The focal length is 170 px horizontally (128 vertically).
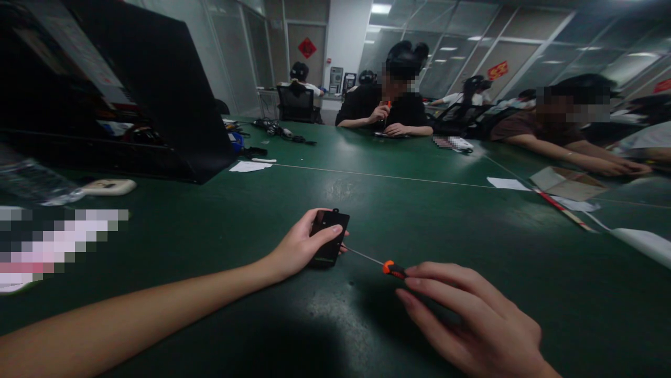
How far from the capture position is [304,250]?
0.709 ft

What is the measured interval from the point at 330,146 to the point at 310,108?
74.25 inches

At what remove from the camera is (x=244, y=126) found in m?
0.806

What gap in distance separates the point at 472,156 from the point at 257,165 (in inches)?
36.44

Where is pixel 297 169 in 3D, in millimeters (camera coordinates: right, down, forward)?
(-97, -86, 529)

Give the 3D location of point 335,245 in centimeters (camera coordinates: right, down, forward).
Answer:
(1.1, 11.0, 24.6)

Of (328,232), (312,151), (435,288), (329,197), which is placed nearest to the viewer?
(435,288)

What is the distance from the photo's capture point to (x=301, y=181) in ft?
1.533

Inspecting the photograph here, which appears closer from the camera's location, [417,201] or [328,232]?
[328,232]

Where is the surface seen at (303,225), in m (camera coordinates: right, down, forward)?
(-0.038, 0.074, 0.254)

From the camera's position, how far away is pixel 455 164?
65.9 cm

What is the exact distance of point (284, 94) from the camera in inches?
81.93

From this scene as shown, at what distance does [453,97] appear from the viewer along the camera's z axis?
212.6 cm

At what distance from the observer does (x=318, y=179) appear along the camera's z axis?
0.483m

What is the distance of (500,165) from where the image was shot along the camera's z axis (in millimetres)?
688

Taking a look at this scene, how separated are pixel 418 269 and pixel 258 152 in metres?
0.604

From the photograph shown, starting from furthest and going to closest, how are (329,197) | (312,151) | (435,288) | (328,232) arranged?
1. (312,151)
2. (329,197)
3. (328,232)
4. (435,288)

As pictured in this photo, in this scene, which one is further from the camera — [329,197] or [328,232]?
[329,197]

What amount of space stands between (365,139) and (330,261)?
81.6 centimetres

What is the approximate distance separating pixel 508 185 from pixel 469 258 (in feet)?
1.499

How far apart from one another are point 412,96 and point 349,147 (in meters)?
0.661

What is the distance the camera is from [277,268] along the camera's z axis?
0.679 feet
